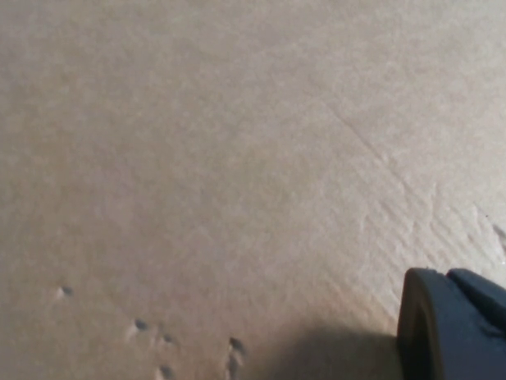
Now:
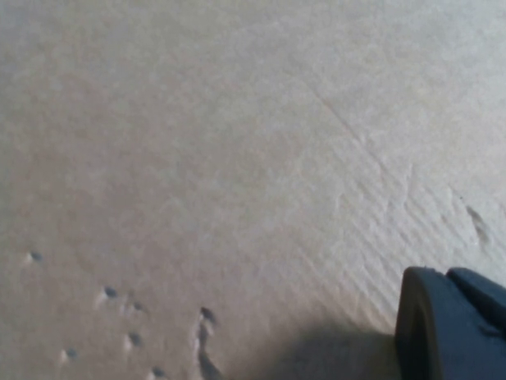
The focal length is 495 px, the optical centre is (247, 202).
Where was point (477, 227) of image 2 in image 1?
[504, 246]
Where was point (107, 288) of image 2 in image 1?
[138, 321]
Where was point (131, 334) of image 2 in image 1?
[162, 367]
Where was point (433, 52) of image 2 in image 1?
[452, 67]
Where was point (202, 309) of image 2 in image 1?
[231, 339]
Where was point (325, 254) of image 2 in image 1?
[352, 278]
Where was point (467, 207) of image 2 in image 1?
[493, 225]
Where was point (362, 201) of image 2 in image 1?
[386, 223]
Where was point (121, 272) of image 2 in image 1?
[151, 303]
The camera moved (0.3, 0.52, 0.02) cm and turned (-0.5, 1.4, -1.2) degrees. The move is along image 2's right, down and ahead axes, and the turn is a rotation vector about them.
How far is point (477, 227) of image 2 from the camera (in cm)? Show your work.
Same point in image 1: (504, 246)
Lens distortion: small
Without the rotation = (504, 246) rotated by (0.5, -1.4, 1.2) degrees = (488, 246)
Disparity in y = 246 - 227 = 19 px
Pixels from centre = 246 - 202 = 44 px
Depth = (focal length * move down - pixels from centre * move ahead) / disparity = (495 * 0.52 - 44 * 0.02) / 19 = (257.4 - 0.88) / 19 = 256.52 / 19 = 13.5 cm
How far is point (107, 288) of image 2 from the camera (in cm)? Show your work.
Same point in image 1: (138, 321)
Lens distortion: small
Without the rotation = (138, 321) rotated by (0.5, -1.4, 1.2) degrees = (123, 315)
Disparity in y = 315 - 288 = 27 px
Pixels from centre = 315 - 202 = 113 px
Depth = (focal length * move down - pixels from centre * move ahead) / disparity = (495 * 0.52 - 113 * 0.02) / 27 = (257.4 - 2.26) / 27 = 255.14 / 27 = 9.4 cm
